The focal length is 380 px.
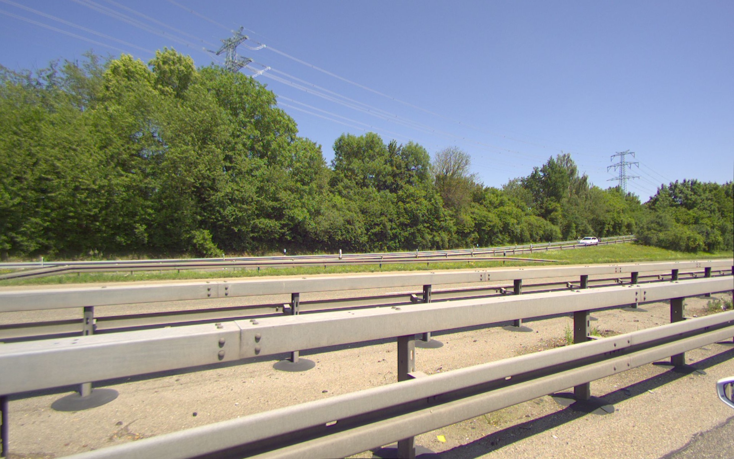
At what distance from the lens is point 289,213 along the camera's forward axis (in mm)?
37791

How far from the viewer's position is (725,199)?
2797 inches

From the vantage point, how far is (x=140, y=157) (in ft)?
91.0

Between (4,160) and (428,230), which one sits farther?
(428,230)

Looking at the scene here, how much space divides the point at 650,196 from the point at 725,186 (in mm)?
14946

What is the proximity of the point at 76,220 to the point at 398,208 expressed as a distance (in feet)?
102

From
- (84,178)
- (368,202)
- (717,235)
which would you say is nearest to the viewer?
(84,178)

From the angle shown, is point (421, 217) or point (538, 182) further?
point (538, 182)

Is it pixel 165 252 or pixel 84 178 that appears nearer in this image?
pixel 84 178

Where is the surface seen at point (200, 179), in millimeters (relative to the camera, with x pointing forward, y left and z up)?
(32940, 14835, 4402)

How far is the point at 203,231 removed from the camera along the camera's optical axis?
1212 inches

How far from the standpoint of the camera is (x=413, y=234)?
48.0 meters

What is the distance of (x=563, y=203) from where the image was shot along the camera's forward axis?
7946cm

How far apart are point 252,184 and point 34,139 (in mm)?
14800

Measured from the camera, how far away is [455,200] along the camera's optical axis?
5510 cm

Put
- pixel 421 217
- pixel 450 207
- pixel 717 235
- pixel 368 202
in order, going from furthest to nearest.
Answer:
pixel 717 235 → pixel 450 207 → pixel 421 217 → pixel 368 202

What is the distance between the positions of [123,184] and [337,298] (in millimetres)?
27544

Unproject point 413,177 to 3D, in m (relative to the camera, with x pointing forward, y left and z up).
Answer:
(49.03, -5.70, 6.81)

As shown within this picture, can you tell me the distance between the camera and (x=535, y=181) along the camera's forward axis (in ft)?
260

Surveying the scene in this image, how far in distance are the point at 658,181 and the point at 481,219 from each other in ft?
147

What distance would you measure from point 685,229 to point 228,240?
66.9m

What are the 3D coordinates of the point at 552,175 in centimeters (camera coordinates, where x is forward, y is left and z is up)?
(7296, -3548, 1059)

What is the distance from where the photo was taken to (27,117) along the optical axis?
85.6ft
